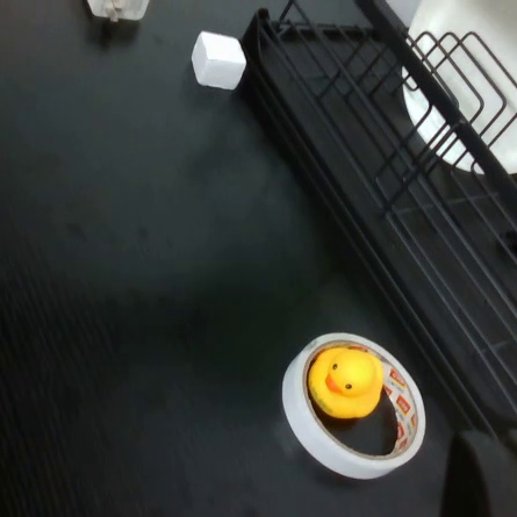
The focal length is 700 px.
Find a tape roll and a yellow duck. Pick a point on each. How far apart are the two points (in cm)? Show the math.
Tape roll: pixel (352, 464), depth: about 42.8 cm
Yellow duck: pixel (344, 378), depth: about 43.6 cm
Offset across the image: about 5.1 cm
Depth offset = 43.6 - 42.8 = 0.8 cm
Total distance = sqrt(offset across the image^2 + depth offset^2) = sqrt(5.1^2 + 0.8^2) = 5.2 cm
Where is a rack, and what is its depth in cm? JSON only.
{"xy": [479, 255], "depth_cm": 58.9}
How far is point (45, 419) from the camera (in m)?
0.38
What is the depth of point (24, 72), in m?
0.51
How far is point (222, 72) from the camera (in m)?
0.58
